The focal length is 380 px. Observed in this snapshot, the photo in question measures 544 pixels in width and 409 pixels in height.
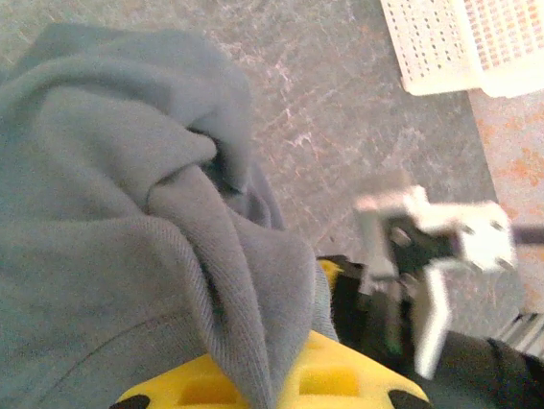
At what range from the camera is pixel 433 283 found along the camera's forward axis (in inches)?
5.91

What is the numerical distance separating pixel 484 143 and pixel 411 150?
0.204 m

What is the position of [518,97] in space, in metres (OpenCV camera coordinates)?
(0.372, -0.161, 0.574)

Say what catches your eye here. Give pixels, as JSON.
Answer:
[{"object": "t-shirt", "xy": [106, 217]}]

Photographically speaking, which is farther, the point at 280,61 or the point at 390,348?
the point at 280,61

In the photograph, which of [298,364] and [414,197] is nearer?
[298,364]

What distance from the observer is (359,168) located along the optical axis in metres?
0.413

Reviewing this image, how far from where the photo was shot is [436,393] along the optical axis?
0.163 meters

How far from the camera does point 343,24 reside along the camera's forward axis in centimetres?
43.1

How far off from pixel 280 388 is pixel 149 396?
0.022 meters

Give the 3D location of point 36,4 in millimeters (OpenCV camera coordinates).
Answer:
(-159, -136, 251)

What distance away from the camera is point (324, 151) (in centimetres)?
38.7

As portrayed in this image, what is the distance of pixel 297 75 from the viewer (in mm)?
380

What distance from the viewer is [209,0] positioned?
0.332 meters

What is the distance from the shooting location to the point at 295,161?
1.192 ft

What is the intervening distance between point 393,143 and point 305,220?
0.172 m

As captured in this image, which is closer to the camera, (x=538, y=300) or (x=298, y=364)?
(x=298, y=364)

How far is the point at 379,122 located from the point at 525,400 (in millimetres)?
336
